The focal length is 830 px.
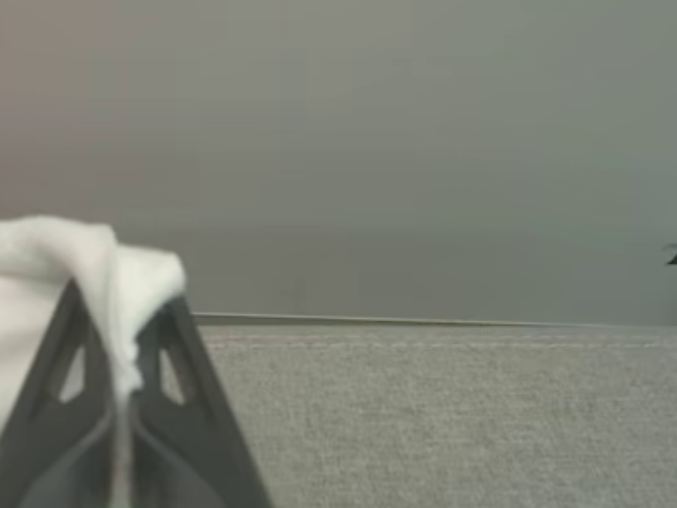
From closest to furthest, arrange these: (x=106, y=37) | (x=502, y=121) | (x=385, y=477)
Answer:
(x=385, y=477) → (x=106, y=37) → (x=502, y=121)

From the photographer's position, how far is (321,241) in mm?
496

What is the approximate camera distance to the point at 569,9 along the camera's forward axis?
1.264 feet

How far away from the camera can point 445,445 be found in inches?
10.19

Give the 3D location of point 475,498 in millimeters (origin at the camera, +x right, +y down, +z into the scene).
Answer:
(35, 67, 247)

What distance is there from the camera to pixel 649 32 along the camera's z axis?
1.327 ft

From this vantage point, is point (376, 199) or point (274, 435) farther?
point (376, 199)

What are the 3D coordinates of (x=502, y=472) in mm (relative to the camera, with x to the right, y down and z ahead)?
(43, 61, 255)

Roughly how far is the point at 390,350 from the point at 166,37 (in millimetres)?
175

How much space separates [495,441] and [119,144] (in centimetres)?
23.9

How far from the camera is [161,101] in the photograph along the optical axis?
391 mm

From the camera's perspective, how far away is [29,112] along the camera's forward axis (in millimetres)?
384

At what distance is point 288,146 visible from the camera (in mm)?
429

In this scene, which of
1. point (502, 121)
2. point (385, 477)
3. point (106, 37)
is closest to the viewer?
point (385, 477)

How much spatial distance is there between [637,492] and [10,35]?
290 mm

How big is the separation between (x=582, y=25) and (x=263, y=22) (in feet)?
0.450

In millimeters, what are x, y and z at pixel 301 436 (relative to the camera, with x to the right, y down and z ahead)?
(-11, 54, 251)

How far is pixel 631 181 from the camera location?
49.0cm

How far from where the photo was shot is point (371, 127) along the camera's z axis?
42.8cm

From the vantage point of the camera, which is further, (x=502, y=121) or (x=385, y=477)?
(x=502, y=121)

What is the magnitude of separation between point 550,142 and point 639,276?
15.4 cm

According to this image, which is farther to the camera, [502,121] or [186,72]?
[502,121]

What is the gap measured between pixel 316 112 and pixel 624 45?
0.135 meters
